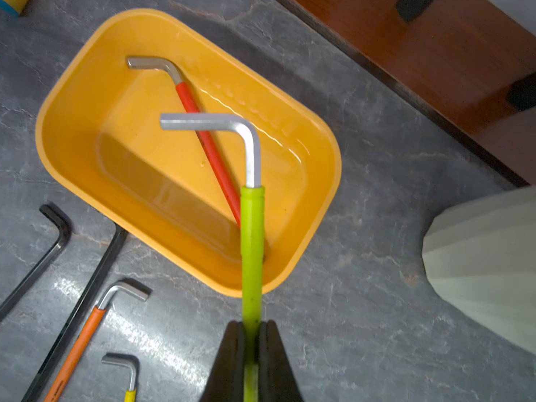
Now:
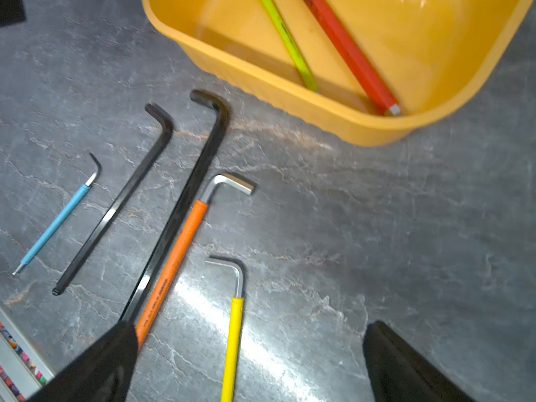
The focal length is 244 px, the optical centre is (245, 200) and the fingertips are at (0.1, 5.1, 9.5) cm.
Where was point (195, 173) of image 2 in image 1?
[94, 278]
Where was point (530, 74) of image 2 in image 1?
[338, 224]
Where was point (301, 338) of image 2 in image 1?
out of view
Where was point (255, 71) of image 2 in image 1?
[129, 228]
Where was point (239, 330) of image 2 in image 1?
out of view
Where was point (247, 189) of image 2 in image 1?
[141, 297]
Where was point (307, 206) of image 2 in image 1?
[192, 310]
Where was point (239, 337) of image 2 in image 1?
out of view
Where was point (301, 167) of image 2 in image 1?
[189, 278]
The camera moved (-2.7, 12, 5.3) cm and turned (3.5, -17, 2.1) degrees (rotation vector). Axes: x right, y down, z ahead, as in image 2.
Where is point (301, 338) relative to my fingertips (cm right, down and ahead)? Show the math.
Same point in image 1: out of view, so can't triangulate
Depth by eye ≈ 18.9 cm
Right of the camera ≈ 4.3 cm
Down from the camera ≈ 10.0 cm
Offset = (right, down, depth) − fingertips = (4.3, 10.0, 18.9) − (0.1, 5.1, 9.5) = (4.2, 4.9, 9.4) cm
Between the fingers? no
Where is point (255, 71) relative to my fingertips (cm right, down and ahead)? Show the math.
Same point in image 1: (129, 228)
Lens distortion: small
Without the rotation = (129, 228) rotated by (-3.5, 17, -2.1) degrees = (209, 243)
Disparity in y = 243 − 71 = 172 px
Pixels from centre = 243 − 200 = 43 px
Depth = (focal length × move down − pixels from centre × move ahead) ÷ disparity = (244 × 12 − 43 × 5.3) ÷ 172 = (2928 − 227.9) ÷ 172 = 2700.1 ÷ 172 = 15.7 cm
Right of the camera ≈ 0.6 cm
Down from the camera ≈ -7.7 cm
Offset = (right, down, depth) − fingertips = (0.6, -7.7, 15.7) − (0.1, 5.1, 9.5) = (0.5, -12.8, 6.2) cm
Between the fingers? no
